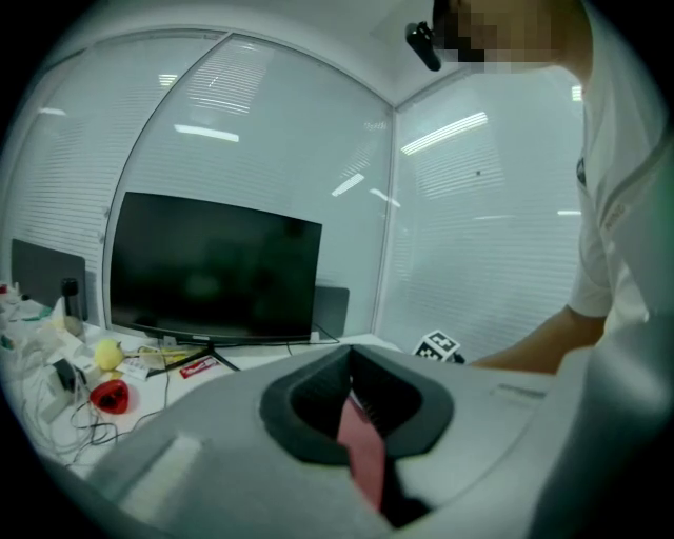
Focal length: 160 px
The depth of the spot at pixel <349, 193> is 0.773 m.
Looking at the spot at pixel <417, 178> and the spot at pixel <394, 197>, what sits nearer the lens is the spot at pixel <417, 178>.
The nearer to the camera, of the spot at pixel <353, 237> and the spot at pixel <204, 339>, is the spot at pixel <204, 339>.
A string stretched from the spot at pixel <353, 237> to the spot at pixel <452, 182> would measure 0.562 m.
